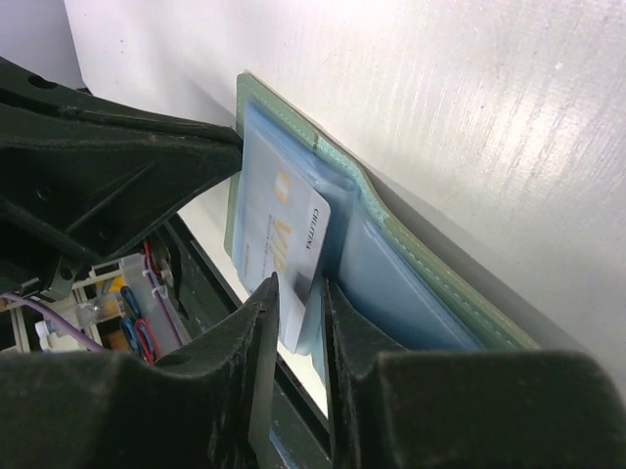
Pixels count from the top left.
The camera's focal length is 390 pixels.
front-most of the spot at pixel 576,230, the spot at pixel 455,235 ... spot at pixel 576,230
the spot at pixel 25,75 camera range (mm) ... 148
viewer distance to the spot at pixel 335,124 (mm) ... 126
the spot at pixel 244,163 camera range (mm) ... 167
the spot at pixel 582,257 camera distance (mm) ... 76
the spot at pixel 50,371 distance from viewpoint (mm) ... 33
